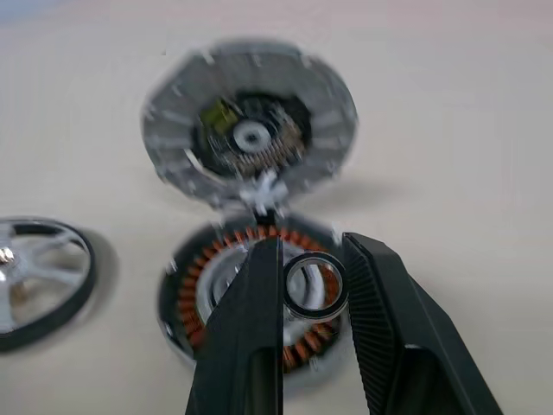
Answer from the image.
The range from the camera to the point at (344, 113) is 14.5 cm.
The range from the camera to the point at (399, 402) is 6.5 cm.
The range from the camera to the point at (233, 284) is 7.6 cm.
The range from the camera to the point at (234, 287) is 7.4 cm.
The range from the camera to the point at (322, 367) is 13.3 cm.
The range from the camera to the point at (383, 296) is 6.7 cm.
